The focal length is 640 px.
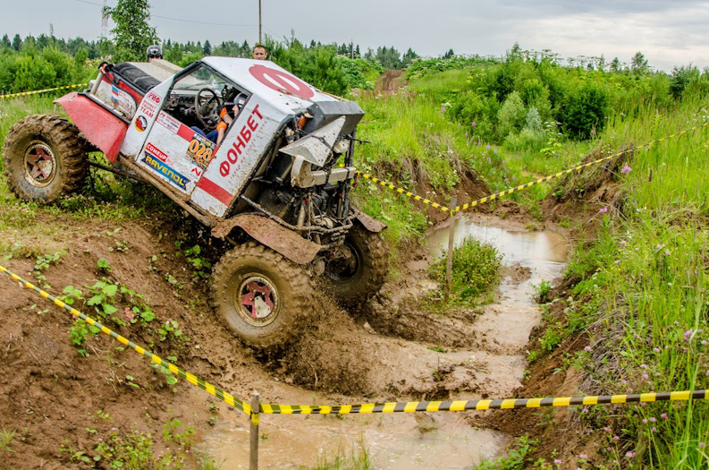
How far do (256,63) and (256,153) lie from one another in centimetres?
145

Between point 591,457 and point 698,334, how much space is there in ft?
3.50

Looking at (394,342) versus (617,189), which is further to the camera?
(617,189)

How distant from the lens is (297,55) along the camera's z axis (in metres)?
15.7

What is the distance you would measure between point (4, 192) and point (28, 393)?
4.17 metres

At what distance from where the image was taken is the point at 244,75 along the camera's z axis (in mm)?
6569

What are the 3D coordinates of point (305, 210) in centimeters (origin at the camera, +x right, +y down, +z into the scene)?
(-51, -25, 666)

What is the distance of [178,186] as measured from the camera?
6778mm

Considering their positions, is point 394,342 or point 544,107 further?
point 544,107

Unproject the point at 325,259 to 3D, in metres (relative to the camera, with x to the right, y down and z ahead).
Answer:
(-0.33, 0.27, 7.32)

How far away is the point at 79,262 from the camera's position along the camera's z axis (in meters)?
6.03

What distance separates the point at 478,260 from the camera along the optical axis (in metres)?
9.59

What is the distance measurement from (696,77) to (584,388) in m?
12.6

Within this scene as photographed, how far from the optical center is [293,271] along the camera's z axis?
6209 millimetres

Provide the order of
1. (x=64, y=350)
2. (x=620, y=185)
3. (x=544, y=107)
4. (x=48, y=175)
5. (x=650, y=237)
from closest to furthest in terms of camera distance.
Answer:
(x=64, y=350), (x=650, y=237), (x=48, y=175), (x=620, y=185), (x=544, y=107)

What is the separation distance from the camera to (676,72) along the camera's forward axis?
19.0 m

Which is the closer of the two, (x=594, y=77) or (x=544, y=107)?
(x=544, y=107)

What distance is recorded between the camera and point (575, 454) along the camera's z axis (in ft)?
13.5

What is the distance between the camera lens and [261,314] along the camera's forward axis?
6484 millimetres

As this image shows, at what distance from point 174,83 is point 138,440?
3.68 m

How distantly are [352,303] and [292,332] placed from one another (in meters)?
1.68

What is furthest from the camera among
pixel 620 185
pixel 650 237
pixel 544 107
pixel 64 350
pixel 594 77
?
pixel 594 77

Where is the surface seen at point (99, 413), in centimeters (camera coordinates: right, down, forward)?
(-190, 132, 480)
